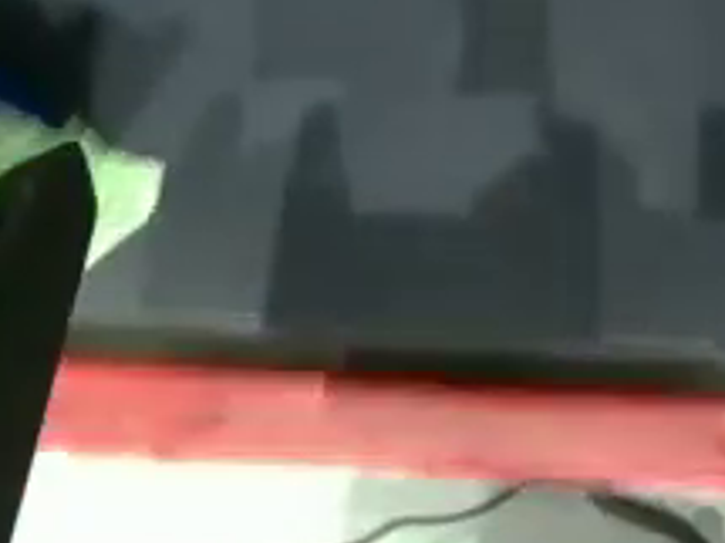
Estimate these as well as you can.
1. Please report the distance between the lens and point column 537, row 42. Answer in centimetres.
24.9
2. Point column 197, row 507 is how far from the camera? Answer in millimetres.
1039
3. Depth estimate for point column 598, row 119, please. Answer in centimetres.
24.5
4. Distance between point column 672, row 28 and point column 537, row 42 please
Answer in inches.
1.2
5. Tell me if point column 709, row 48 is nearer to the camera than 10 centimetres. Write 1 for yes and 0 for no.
0
